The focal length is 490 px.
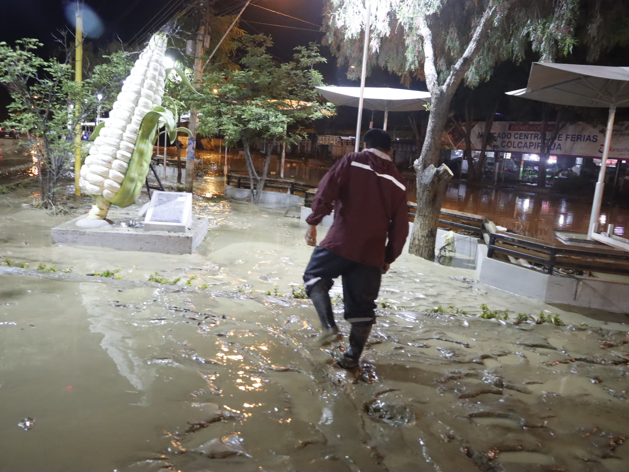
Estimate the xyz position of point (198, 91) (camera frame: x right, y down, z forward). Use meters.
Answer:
(-3.83, -4.77, 16.00)

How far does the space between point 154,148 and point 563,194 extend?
89.4 ft

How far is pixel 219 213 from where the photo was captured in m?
14.1

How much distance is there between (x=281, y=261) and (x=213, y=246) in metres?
1.61

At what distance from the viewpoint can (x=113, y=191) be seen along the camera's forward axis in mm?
9122

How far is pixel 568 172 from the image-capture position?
30540mm

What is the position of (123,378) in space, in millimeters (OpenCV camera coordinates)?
(-1277, 953, 3218)

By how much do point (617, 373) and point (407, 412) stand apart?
2401 mm

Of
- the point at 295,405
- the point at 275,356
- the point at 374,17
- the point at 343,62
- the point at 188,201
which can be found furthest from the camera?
the point at 343,62

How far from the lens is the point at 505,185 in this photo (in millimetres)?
30849

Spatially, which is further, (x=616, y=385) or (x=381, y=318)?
(x=381, y=318)

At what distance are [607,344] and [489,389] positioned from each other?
2393 millimetres

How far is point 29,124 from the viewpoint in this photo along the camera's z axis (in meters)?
10.8

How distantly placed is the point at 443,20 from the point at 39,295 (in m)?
10.4

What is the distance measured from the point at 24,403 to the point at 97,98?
10.5m

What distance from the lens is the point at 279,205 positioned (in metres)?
16.8

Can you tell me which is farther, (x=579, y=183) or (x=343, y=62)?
(x=579, y=183)

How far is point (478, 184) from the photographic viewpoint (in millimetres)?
30955

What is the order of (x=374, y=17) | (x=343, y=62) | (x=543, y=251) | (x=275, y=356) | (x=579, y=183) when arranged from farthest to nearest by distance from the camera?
(x=579, y=183) > (x=343, y=62) > (x=374, y=17) > (x=543, y=251) > (x=275, y=356)

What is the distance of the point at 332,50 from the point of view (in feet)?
49.2

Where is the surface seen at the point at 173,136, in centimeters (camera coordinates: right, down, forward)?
(-280, -198, 961)

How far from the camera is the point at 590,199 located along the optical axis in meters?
25.9

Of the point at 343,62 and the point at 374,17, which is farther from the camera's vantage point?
the point at 343,62
